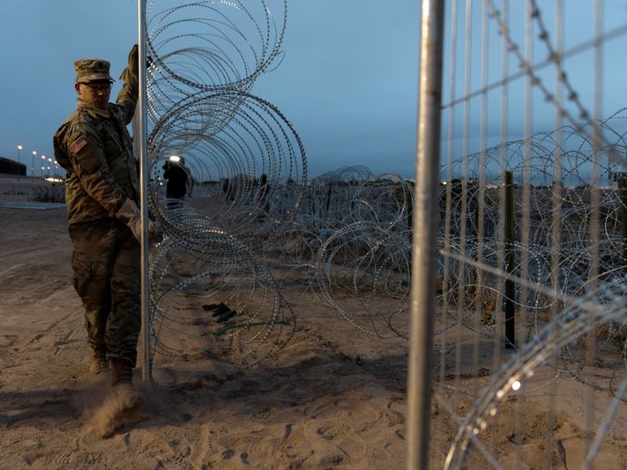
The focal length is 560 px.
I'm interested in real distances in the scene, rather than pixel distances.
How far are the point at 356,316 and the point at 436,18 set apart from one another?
203 inches

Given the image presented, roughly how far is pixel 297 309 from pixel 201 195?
1135 inches

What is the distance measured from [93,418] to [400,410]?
6.21 feet

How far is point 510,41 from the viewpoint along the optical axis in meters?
1.33

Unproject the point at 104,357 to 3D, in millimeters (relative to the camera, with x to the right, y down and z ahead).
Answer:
(-1517, 890, 4089)

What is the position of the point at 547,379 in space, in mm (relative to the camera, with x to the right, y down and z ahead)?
(1694, 1049, 4043)

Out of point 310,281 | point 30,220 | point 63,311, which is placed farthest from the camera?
point 30,220

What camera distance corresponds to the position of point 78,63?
12.8ft

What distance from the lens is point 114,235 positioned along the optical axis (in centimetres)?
391

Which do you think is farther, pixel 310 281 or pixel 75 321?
pixel 310 281

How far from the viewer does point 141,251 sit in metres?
3.68

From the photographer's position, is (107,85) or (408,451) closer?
(408,451)

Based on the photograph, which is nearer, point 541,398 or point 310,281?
point 541,398

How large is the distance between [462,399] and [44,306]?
4.76 m

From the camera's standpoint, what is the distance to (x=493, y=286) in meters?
6.20

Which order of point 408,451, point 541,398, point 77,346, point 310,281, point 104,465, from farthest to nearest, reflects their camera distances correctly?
1. point 310,281
2. point 77,346
3. point 541,398
4. point 104,465
5. point 408,451

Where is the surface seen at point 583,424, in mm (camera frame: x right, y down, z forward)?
(1598, 1123, 3299)

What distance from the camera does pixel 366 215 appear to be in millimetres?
11394

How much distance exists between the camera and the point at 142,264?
3638mm

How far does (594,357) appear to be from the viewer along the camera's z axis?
455cm

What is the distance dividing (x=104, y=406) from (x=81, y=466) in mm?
510

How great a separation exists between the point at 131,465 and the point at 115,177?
1995 mm

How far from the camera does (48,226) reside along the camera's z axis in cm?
1521
